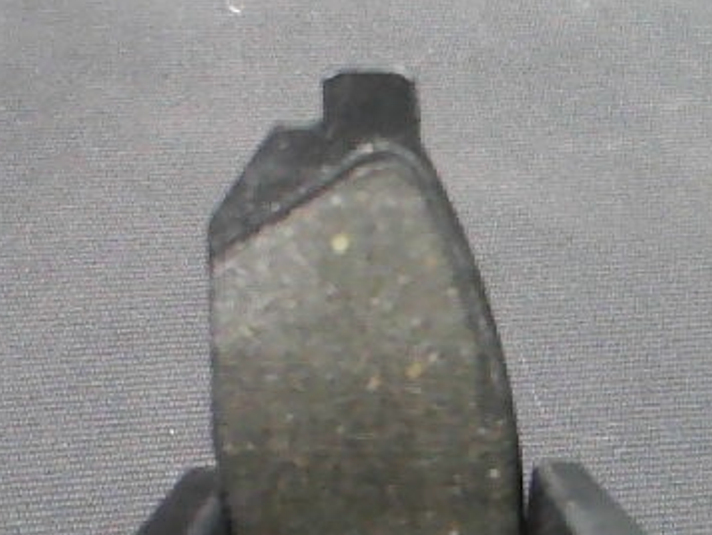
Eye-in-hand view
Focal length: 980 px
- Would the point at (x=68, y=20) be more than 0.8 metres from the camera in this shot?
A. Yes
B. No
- B
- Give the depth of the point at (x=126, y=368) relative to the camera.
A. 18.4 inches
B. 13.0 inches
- B
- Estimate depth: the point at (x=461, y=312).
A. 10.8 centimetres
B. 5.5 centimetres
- A
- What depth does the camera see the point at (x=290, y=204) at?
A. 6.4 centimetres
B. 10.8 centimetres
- B
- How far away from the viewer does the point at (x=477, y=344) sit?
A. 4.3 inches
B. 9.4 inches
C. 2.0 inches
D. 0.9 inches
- A
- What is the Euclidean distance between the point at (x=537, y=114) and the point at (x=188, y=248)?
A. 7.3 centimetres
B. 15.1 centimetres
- B
